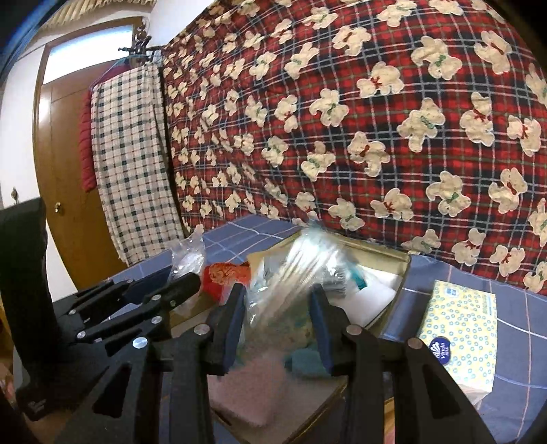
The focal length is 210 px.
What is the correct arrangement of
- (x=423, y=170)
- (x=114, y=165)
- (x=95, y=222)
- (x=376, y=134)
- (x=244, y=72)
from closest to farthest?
(x=423, y=170), (x=376, y=134), (x=244, y=72), (x=114, y=165), (x=95, y=222)

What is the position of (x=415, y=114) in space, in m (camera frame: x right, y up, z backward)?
(0.198, 0.171, -0.213)

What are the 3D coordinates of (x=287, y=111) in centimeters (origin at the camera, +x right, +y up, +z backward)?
(2.3, 24.4, -36.3)

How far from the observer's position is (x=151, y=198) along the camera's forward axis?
33.24 inches

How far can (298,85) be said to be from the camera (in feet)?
1.050

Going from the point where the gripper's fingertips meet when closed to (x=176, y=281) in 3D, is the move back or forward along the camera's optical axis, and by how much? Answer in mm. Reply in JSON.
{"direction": "forward", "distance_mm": 19}

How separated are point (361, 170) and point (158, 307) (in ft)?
1.118

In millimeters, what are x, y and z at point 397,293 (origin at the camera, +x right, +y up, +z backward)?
(129, -62, -191)

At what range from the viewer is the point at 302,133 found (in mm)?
363

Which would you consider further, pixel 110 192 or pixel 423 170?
pixel 110 192

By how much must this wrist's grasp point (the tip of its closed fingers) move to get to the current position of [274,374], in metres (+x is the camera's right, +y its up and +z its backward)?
(-0.003, -0.100, -0.043)

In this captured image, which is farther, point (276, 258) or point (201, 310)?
point (201, 310)

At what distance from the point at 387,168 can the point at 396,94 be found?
4.82 inches

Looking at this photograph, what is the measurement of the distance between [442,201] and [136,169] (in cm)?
106.8

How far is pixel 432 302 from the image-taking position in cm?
16.5

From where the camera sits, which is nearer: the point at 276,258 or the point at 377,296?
the point at 276,258

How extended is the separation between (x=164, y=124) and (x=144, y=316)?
972 millimetres

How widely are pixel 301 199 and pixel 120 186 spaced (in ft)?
2.796

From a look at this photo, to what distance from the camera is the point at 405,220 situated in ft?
1.007

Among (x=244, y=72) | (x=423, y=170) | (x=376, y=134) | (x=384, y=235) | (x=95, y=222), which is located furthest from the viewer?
(x=95, y=222)

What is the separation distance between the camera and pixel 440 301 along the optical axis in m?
0.159

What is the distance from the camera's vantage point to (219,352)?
6.7 centimetres

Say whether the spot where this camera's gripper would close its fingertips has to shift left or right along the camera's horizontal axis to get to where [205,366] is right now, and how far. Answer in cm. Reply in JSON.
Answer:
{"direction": "left", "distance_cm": 2.7}

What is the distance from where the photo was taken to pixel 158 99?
0.703 m

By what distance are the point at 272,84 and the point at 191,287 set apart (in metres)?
0.407

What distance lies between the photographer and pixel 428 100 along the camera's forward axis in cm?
18.7

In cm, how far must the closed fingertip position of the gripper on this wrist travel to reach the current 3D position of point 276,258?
2.2
